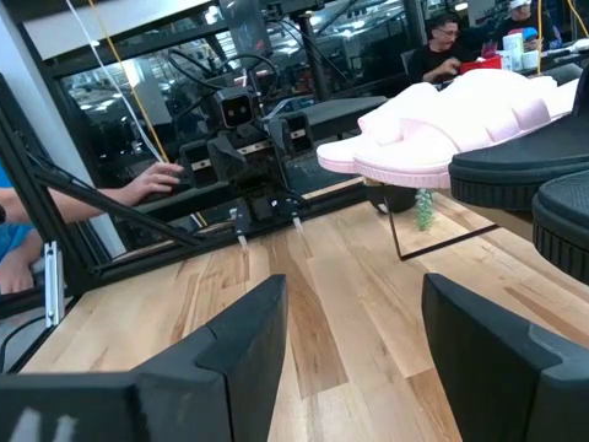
- in the picture how much farther away the spot at pixel 178,257 is than the spot at pixel 547,165
Report lengths in m.
- 0.59 metres
- in the picture how much farther away the spot at pixel 111,241 is than the spot at pixel 349,103
Report lengths in m.
- 2.39 metres
- in the picture how much farther away the spot at pixel 171,19 is than the spot at pixel 520,306
Report lengths in m.
- 2.97 metres
- Estimate the distance from the camera to the spot at pixel 136,91. Report lengths in m.
- 3.47 metres
- What's the spatial distance between the spot at pixel 171,19 and the spot at pixel 111,241? Report lengths in m.
- 1.95 metres
- Compute the norm of the vector from the spot at pixel 547,165 to the spot at pixel 178,257. Report lengths in m.
- 0.68 metres
